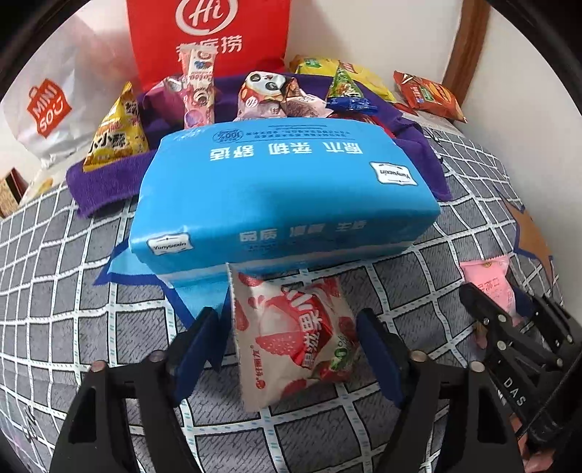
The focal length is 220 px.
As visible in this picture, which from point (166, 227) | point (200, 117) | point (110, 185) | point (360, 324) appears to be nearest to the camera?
point (166, 227)

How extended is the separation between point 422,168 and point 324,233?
0.153 metres

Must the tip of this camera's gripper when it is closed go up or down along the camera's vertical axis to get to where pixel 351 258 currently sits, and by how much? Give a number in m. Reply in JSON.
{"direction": "up", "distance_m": 0.032}

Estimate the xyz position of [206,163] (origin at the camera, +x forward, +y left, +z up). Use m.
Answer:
(0.094, 0.038, 0.042)

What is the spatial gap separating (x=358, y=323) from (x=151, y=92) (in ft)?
0.805

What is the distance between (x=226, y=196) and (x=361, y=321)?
0.084 metres

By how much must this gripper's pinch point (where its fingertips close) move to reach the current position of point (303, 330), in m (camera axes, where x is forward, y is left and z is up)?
(-0.038, -0.007, 0.002)

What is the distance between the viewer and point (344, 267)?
13.7cm

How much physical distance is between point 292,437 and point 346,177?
12.9cm

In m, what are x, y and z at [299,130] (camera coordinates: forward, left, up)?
(0.111, -0.007, 0.068)

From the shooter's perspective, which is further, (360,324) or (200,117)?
(200,117)

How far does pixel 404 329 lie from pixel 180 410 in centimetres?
13.8

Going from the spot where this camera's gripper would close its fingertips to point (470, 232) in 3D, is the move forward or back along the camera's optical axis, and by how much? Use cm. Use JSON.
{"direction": "forward", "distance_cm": 3.1}

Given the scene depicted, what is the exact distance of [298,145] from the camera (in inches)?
4.06

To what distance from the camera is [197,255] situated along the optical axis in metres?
0.092

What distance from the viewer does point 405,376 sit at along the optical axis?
6.2 cm

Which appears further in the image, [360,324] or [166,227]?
[360,324]

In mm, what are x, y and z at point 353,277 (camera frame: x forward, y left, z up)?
(134, -41, -15)

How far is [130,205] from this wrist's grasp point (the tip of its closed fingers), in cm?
15.3

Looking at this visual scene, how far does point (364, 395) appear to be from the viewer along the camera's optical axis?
0.320 feet

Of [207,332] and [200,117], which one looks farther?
[200,117]

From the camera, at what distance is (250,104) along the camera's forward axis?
0.158 metres

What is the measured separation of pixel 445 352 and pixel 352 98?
0.772 feet

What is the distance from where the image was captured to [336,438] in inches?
3.22

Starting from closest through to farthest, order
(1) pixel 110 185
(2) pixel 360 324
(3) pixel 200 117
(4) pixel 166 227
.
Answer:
(4) pixel 166 227
(2) pixel 360 324
(1) pixel 110 185
(3) pixel 200 117

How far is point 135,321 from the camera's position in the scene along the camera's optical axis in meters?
0.109

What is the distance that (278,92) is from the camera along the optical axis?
161mm
